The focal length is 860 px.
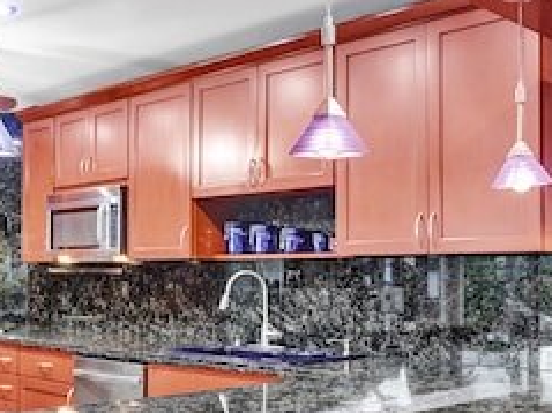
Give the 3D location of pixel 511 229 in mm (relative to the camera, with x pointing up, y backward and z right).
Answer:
(-91, -3237, 857)

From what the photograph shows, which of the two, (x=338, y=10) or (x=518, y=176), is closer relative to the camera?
(x=518, y=176)

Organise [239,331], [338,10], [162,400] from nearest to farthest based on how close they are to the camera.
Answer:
[162,400] → [338,10] → [239,331]

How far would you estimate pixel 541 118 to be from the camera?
3238mm

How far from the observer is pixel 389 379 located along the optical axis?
9.73ft

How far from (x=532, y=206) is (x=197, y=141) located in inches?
72.6

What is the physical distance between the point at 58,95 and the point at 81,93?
0.28 metres

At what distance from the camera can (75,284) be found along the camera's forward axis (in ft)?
18.7

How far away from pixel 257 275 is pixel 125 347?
0.79 m

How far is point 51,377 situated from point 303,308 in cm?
147

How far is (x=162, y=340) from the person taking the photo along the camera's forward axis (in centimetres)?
491

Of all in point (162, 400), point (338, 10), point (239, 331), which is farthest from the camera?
point (239, 331)

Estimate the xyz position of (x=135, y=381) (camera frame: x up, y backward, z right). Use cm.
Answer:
(-86, -410, -69)

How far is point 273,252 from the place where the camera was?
424 cm

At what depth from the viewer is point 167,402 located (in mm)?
2360

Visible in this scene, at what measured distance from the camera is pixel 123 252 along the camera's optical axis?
4786 millimetres

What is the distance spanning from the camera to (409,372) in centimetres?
324

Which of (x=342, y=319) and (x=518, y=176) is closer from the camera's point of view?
(x=518, y=176)

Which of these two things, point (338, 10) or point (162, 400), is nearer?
point (162, 400)

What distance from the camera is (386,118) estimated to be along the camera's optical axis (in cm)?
368

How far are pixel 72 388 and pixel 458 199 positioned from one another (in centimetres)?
229

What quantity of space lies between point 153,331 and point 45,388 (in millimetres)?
742

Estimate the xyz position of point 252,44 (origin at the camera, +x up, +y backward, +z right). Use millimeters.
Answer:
(820, -4466, -128)
